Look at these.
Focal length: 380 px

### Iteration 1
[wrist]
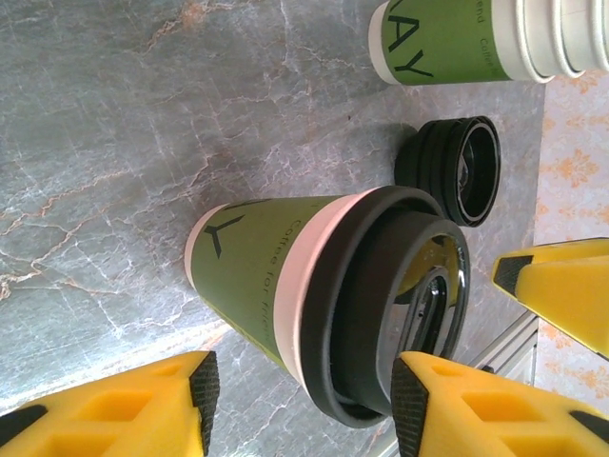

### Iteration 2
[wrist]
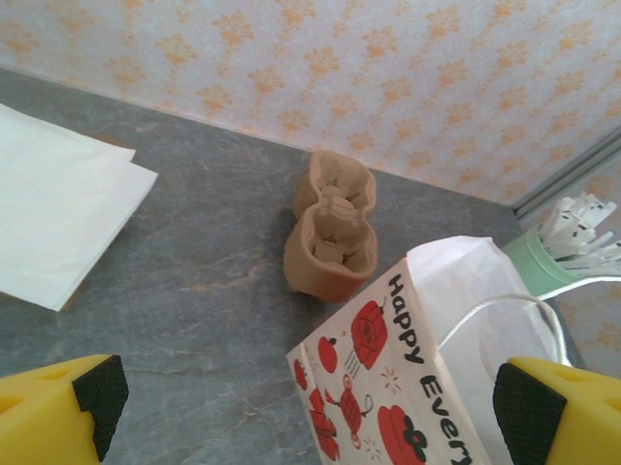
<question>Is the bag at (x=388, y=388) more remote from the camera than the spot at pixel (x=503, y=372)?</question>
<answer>Yep.</answer>
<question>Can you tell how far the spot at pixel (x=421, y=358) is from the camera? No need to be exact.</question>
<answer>10 in.</answer>
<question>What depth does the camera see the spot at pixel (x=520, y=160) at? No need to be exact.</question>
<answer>33 in.</answer>
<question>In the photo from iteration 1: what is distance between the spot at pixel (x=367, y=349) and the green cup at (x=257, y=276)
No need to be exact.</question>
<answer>2 in.</answer>
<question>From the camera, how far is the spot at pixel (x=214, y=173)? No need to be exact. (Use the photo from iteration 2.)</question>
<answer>24 in.</answer>
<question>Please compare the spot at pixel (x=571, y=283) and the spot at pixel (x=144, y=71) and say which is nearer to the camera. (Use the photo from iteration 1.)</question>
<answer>The spot at pixel (x=571, y=283).</answer>
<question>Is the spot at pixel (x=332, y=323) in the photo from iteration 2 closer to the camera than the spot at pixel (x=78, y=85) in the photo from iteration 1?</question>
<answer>Nope.</answer>
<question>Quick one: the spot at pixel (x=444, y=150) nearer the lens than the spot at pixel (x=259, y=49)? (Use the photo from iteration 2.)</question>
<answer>Nope.</answer>
